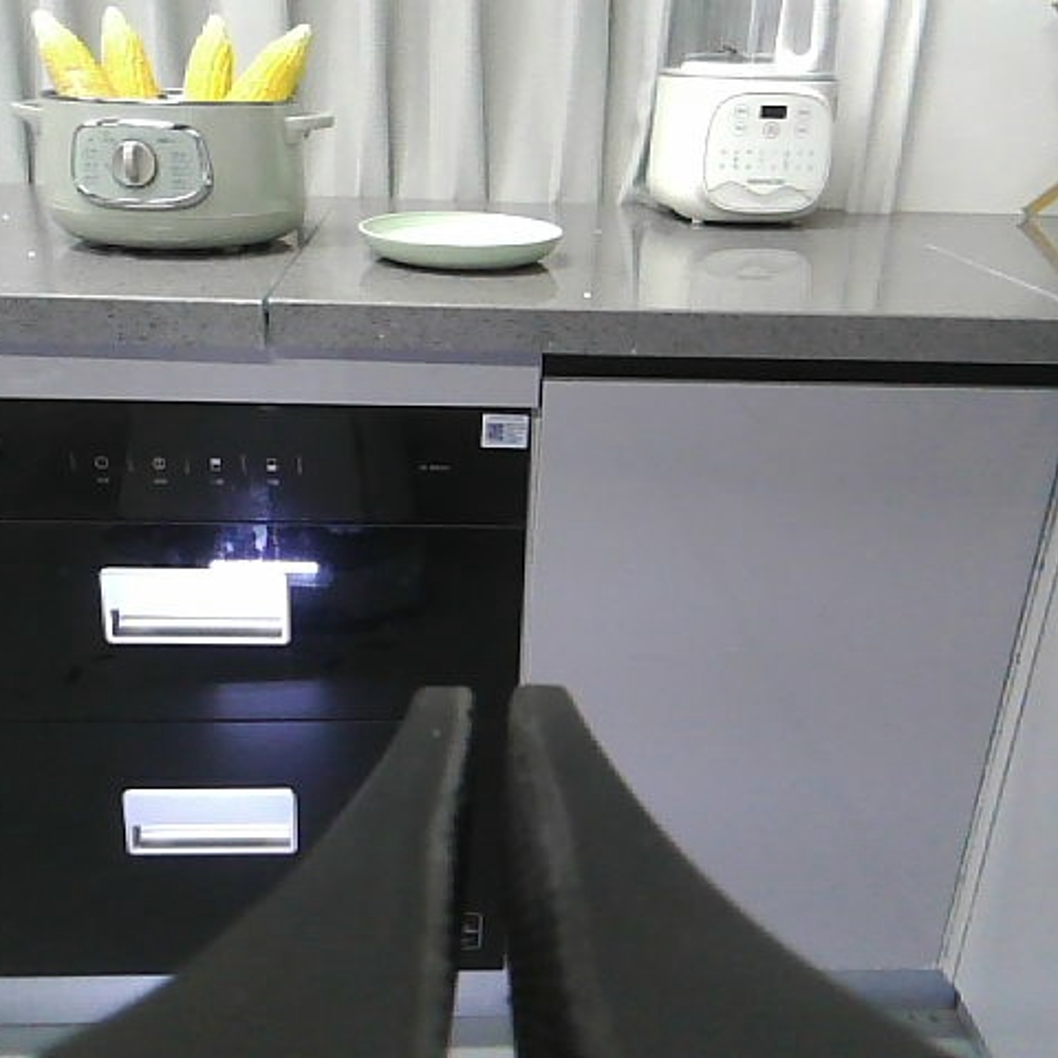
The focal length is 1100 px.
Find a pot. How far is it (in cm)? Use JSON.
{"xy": [155, 175], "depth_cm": 96.3}
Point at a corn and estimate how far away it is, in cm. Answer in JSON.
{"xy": [272, 76], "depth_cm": 104.8}
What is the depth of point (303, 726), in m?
1.04
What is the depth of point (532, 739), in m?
0.10
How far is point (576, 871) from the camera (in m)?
0.08
